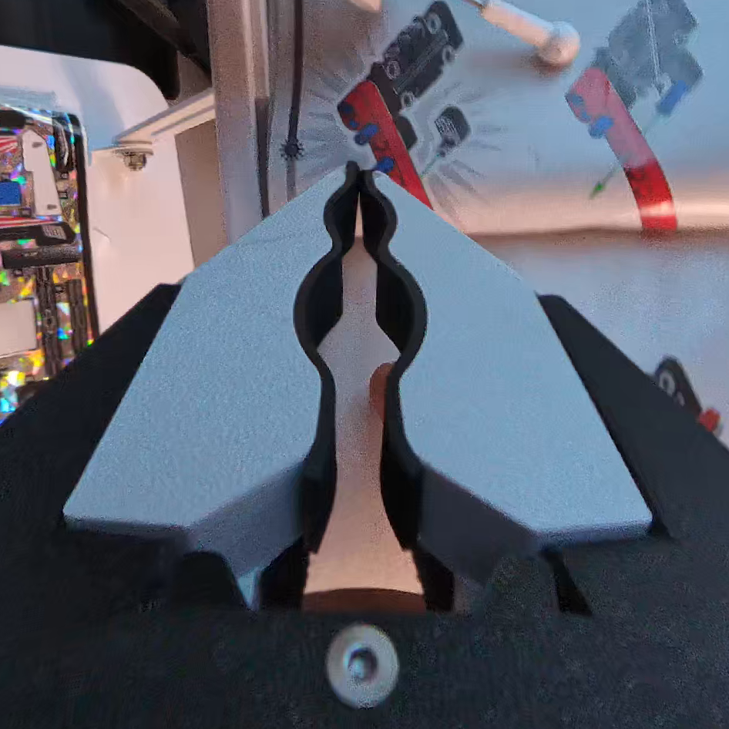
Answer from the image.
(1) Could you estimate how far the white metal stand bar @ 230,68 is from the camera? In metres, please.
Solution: About 0.152 metres from the camera.
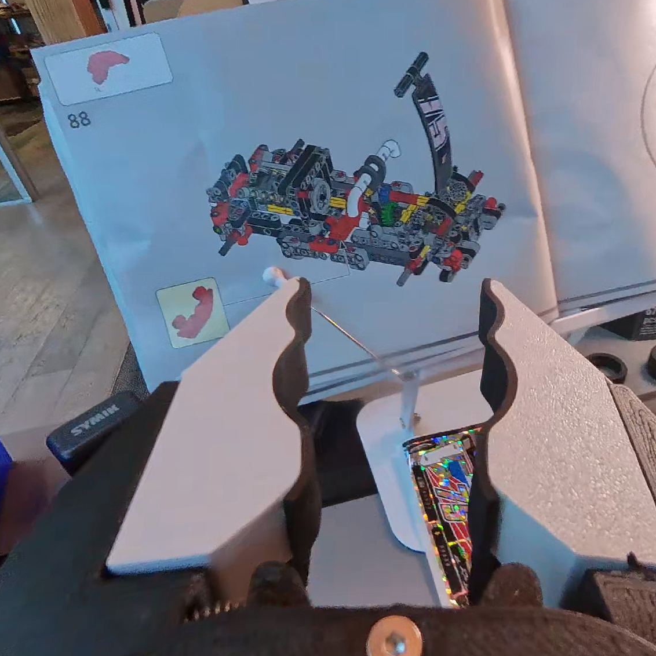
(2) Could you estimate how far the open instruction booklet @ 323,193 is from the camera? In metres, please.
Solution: About 0.250 metres from the camera.
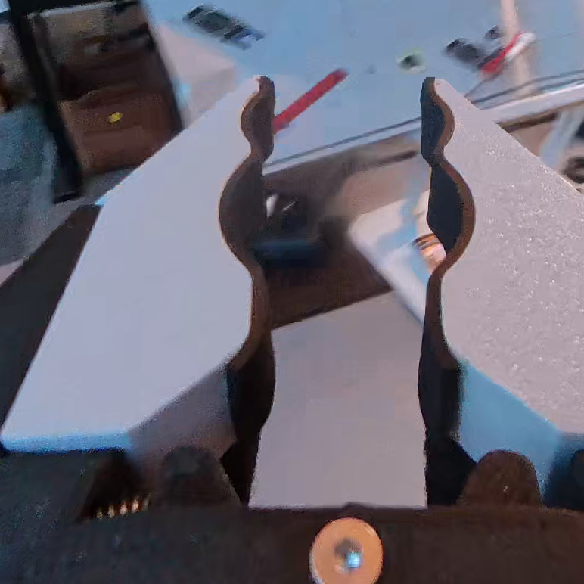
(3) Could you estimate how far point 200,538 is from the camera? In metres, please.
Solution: About 0.059 metres from the camera.
